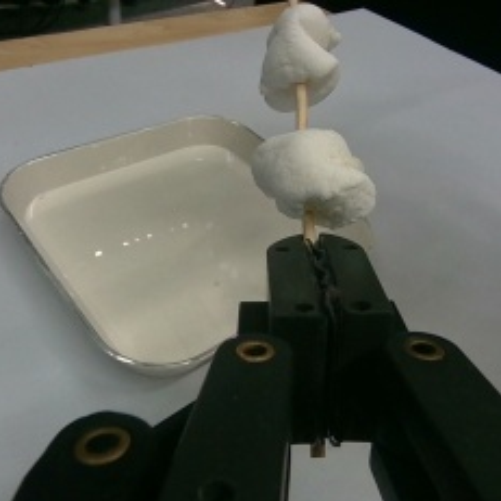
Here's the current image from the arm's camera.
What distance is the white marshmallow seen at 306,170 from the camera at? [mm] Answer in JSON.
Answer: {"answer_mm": 118}
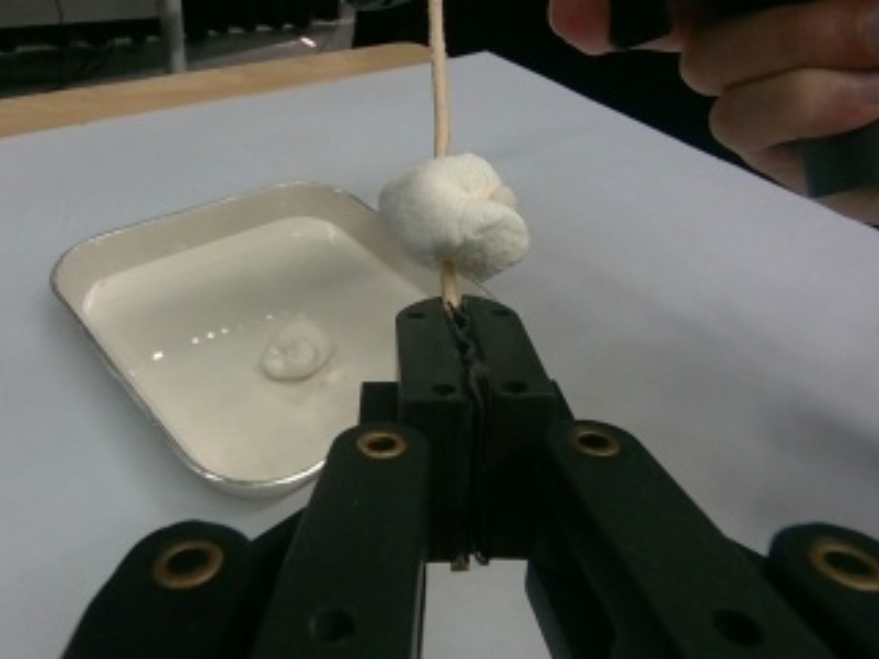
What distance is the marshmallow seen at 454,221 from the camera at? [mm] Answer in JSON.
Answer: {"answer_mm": 116}
